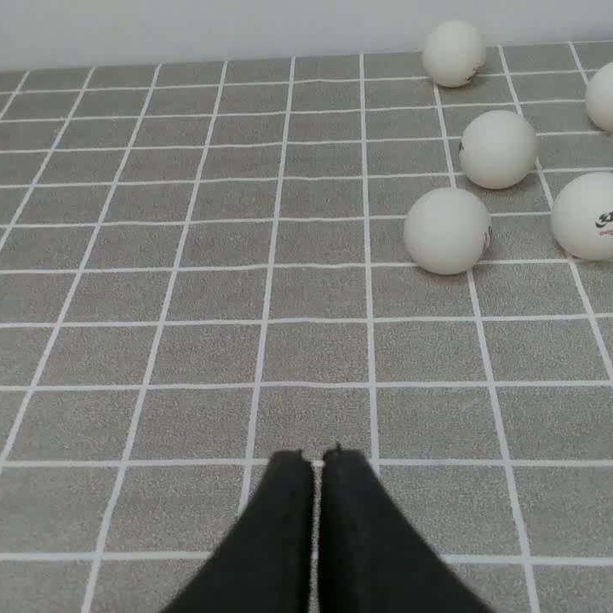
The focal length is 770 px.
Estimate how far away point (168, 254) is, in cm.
38.3
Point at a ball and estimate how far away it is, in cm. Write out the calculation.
Position in the image: (449, 222)
Opposite edges: (447, 187), (447, 274)
Apparent size = 274 - 187 = 87 px
Real size ≈ 4.0 cm
Distance from the camera = focal length · real size / apparent size = 770 · 4.0 / 87 = 35.4 cm
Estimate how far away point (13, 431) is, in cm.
30.3
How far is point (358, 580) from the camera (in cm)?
8.0
